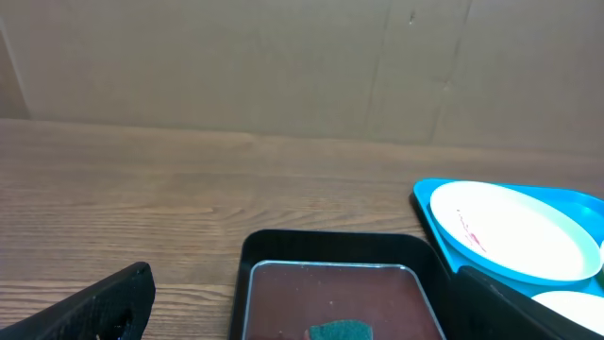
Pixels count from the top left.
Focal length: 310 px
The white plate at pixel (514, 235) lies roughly 0.405 metres from the fingertips.
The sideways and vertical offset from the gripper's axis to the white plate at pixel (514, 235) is 0.272 metres right and 0.174 metres down.
